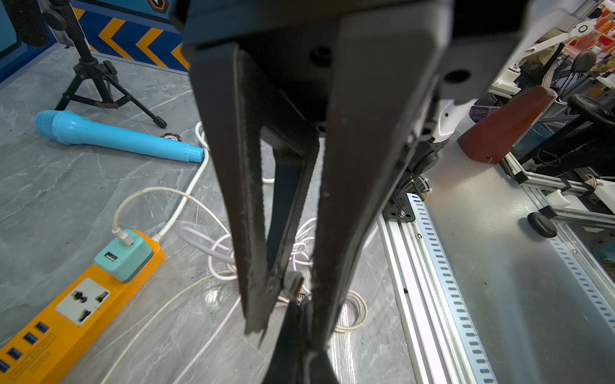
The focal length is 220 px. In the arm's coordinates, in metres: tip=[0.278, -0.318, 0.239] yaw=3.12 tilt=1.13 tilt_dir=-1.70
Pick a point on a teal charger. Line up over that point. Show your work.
Teal charger: at (122, 259)
Going straight down, the gripper lands at: (261, 345)
Gap right in the picture ~ -0.154 m
Gap up in the picture ~ 0.062 m
Picture right, in the arm's axes = (cos(yaw), sin(yaw)) = (cos(3.12), sin(3.12)) = (-1.000, 0.022)
Picture up, in the arm's axes = (-sin(yaw), cos(yaw)) = (-0.022, -1.000)
Move = gap right * picture right + gap up * picture up = -0.154 * (-1.000, 0.022) + 0.062 * (-0.022, -1.000) = (0.153, -0.065) m
Target = tip + move = (0.278, -0.318) + (0.153, -0.065) = (0.431, -0.383) m
Length of the move = sqrt(0.153**2 + (-0.065)**2) = 0.166 m
Lined up before the move (within 0.02 m)? 0.166 >= 0.02, so no
